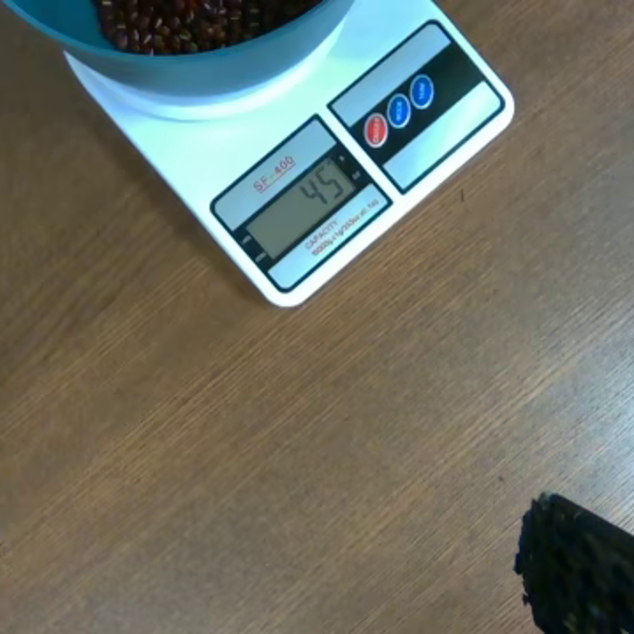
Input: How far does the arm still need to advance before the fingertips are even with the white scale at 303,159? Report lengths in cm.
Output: 20.3 cm forward.
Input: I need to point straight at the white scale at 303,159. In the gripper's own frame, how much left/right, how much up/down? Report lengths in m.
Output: It's 0.018 m right and 0.021 m up in the gripper's frame.
